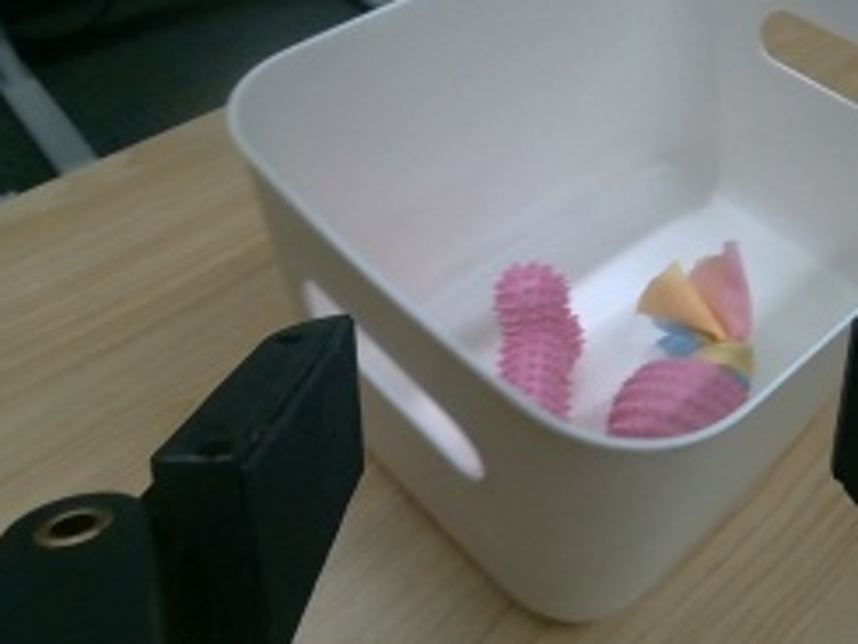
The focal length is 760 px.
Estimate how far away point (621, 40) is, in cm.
35.7
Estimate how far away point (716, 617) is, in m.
0.283
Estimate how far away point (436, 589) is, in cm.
28.3
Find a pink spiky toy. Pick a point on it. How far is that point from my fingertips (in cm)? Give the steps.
Where the fingertips would meet: at (594, 369), depth ~ 11.2 cm
Pink spiky toy: at (537, 334), depth ~ 29.4 cm
Ahead = object depth - fingertip depth = 29.4 - 11.2 = 18.2 cm
Right of the fingertips ~ -0.5 cm
Down from the fingertips ~ -0.3 cm
Distance = sqrt(ahead**2 + right**2 + down**2) = sqrt(18.2**2 + (-0.5)**2 + (-0.3)**2) = 18.2 cm
